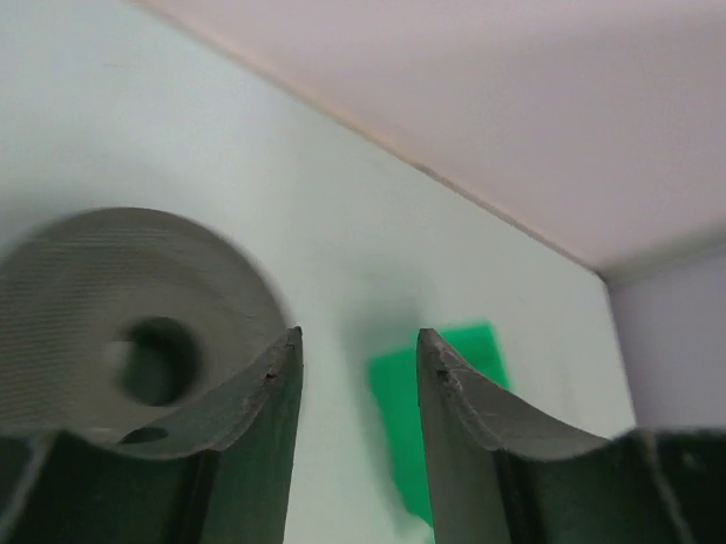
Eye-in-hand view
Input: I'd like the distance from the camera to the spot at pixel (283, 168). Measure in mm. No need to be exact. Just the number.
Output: 516
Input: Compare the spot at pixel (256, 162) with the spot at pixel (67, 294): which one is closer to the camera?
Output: spot at pixel (67, 294)
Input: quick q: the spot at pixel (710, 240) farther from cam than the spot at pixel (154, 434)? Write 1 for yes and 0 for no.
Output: 1
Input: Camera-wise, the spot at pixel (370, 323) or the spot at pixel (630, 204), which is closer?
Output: spot at pixel (370, 323)
